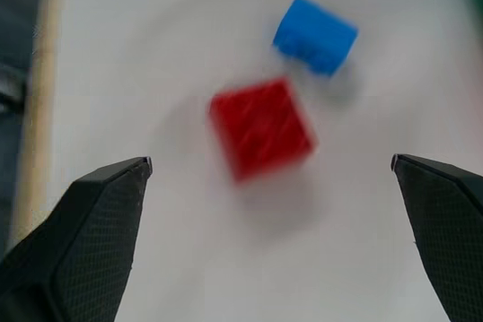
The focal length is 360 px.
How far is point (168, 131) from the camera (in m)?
0.139
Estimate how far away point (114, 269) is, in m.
0.076
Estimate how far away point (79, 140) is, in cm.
13.4
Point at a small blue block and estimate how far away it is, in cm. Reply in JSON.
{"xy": [312, 36], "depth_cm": 15.4}
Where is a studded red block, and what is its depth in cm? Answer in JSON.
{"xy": [265, 134], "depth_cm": 13.2}
